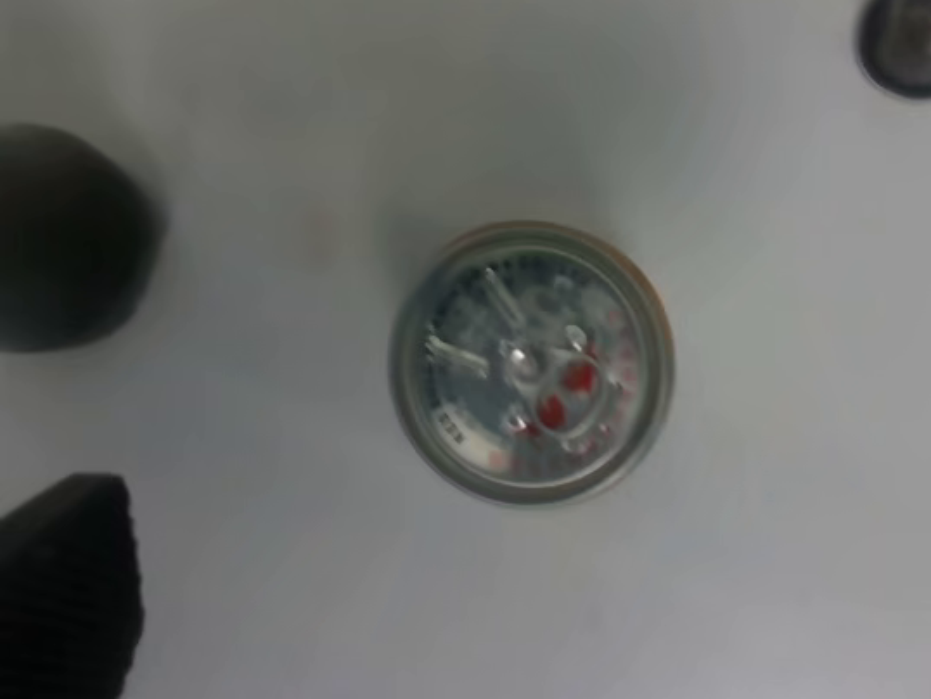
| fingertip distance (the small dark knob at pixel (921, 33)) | 230 mm |
